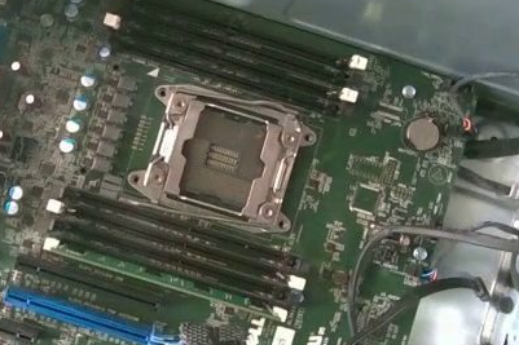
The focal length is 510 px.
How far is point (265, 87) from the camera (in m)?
0.311
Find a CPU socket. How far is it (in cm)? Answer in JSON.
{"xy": [224, 153], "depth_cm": 31.2}
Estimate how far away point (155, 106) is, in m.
0.314
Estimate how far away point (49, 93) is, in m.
0.313
